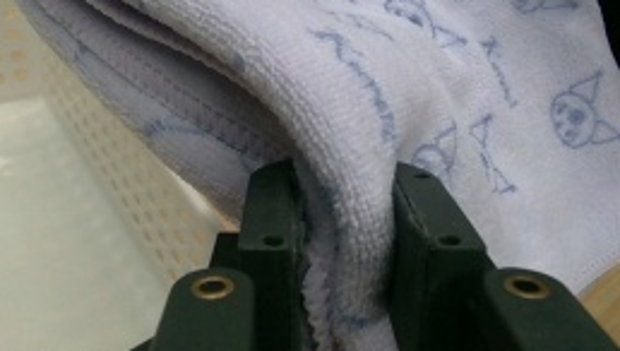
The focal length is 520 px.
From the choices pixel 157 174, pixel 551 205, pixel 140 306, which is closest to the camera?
pixel 551 205

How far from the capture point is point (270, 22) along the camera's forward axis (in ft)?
0.301

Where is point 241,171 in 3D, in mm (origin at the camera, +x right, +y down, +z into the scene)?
(-14, -1, 109)

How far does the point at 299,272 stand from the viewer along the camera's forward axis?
8.4 centimetres

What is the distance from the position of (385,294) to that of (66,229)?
26.6 cm

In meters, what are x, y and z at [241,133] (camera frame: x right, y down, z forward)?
(-0.014, -0.009, 0.107)

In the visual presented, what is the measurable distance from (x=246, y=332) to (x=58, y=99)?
1.137 ft

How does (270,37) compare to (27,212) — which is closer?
(270,37)

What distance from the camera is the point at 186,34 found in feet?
0.292

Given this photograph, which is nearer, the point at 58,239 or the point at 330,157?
the point at 330,157

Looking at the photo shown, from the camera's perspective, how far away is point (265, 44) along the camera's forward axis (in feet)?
0.287

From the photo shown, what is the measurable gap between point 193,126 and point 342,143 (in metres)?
0.036

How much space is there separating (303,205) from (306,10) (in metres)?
0.040

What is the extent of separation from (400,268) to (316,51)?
0.132 feet

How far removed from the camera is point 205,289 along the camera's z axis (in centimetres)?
7.1

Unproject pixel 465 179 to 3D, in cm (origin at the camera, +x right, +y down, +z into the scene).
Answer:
(3.9, 0.1, 13.3)

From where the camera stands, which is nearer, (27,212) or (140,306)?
(140,306)

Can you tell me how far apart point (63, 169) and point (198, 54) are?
284 mm

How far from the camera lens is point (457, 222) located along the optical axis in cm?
8.3

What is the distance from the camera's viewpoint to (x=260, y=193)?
0.299ft

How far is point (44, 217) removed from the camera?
30.9 centimetres

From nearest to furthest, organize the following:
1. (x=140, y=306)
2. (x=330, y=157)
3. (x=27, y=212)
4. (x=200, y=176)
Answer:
1. (x=330, y=157)
2. (x=200, y=176)
3. (x=140, y=306)
4. (x=27, y=212)

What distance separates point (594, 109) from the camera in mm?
194
